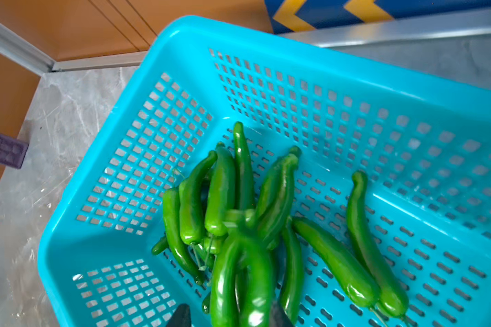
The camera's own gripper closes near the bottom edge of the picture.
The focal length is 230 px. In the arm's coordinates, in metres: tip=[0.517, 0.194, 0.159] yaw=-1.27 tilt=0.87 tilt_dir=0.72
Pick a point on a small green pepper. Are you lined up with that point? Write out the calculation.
Small green pepper: pixel (170, 198)
Spot straight below the gripper: (256, 305)
Error right in the picture ≈ -0.118 m
Error up in the picture ≈ 0.082 m
Picture right, in the arm's axes = (cos(yaw), sin(yaw)) = (cos(-1.27), sin(-1.27)) = (0.296, -0.955)
Picture up, in the arm's axes = (-sin(yaw), cos(yaw)) = (0.955, 0.296)
Move = error right * picture right + error up * picture up = -0.118 * (0.296, -0.955) + 0.082 * (0.955, 0.296) = (0.043, 0.137) m
Target = tip + move = (0.517, 0.194) + (0.043, 0.137) = (0.560, 0.331) m
Length of the move = sqrt(0.043^2 + 0.137^2) = 0.144 m
Lined up (within 0.02 m)? 0.144 >= 0.02, so no
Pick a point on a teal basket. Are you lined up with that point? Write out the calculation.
Teal basket: pixel (459, 151)
Spot straight below the gripper: (256, 305)
Error right in the picture ≈ 0.105 m
Error up in the picture ≈ 0.073 m
Picture right, in the arm's axes = (cos(yaw), sin(yaw)) = (cos(-1.27), sin(-1.27)) = (0.296, -0.955)
Picture up, in the arm's axes = (-sin(yaw), cos(yaw)) = (0.955, 0.296)
Move = error right * picture right + error up * picture up = 0.105 * (0.296, -0.955) + 0.073 * (0.955, 0.296) = (0.101, -0.079) m
Target = tip + move = (0.517, 0.194) + (0.101, -0.079) = (0.618, 0.115) m
Length of the move = sqrt(0.101^2 + (-0.079)^2) = 0.128 m
Lined up (within 0.02 m)? 0.128 >= 0.02, so no
